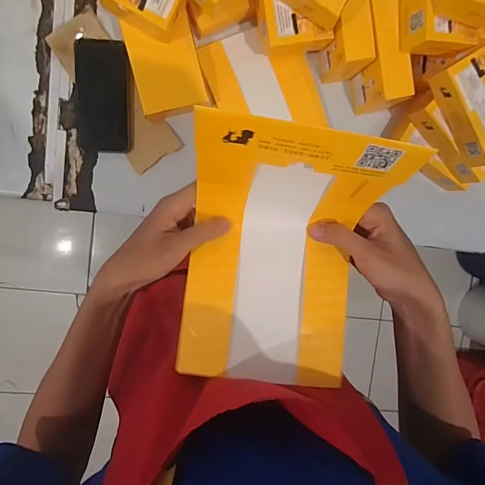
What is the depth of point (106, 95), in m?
0.600
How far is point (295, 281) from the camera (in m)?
0.239
